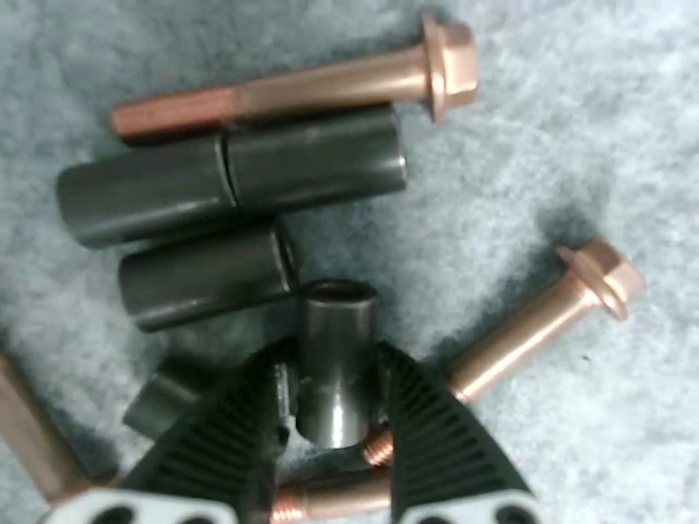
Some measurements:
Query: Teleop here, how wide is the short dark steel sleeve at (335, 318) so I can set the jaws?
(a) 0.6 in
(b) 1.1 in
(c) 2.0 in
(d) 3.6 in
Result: (a)
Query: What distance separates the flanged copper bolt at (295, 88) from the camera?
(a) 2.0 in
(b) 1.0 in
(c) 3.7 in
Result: (c)
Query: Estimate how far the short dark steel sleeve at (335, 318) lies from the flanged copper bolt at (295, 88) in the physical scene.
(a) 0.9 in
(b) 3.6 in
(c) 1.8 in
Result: (c)
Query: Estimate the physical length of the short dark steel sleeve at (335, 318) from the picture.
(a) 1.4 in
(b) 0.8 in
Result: (a)
